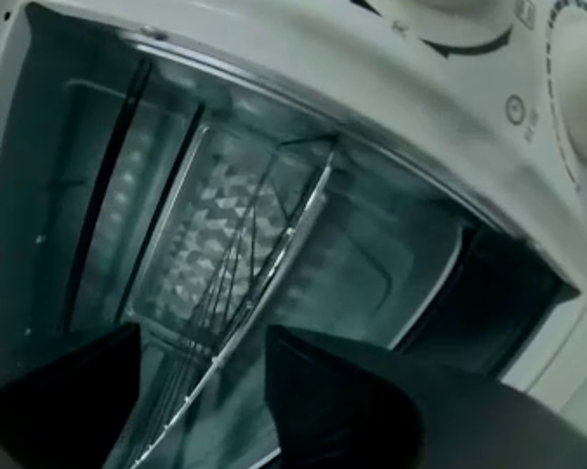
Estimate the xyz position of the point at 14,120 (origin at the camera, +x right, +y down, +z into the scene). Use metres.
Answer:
(-0.084, -0.035, 0.046)

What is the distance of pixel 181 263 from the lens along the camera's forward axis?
1.025 feet

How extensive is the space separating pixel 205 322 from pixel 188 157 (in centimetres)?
22.3

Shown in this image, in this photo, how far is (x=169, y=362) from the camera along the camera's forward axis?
31.0 cm

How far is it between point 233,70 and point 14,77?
0.067 m

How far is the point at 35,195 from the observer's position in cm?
7.1

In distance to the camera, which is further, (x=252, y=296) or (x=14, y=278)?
(x=252, y=296)

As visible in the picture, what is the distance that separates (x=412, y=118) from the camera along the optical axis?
5.2cm

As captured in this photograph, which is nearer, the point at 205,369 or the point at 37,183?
the point at 37,183

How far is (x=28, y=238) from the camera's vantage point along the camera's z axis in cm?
7.6

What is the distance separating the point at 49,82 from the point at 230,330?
34.5 cm

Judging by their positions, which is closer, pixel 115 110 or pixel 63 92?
pixel 63 92

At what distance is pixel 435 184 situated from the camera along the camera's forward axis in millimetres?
81

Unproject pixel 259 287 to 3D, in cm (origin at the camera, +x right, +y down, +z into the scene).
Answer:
(-4.0, 6.6, 32.8)

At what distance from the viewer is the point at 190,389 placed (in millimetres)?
296

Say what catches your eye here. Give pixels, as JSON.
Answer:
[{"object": "wire rack", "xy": [282, 223]}]

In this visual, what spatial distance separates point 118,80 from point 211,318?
318 mm

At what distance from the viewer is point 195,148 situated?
10.70 inches
